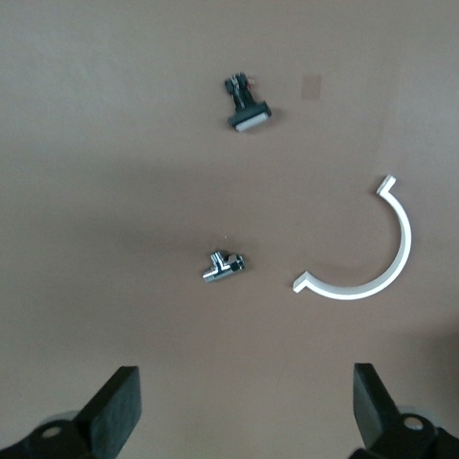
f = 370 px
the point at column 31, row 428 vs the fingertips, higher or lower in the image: lower
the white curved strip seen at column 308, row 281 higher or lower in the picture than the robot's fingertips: higher
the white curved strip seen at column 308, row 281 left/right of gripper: right
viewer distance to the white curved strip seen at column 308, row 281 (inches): 19.4
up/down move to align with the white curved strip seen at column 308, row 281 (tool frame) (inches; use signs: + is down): 1.2
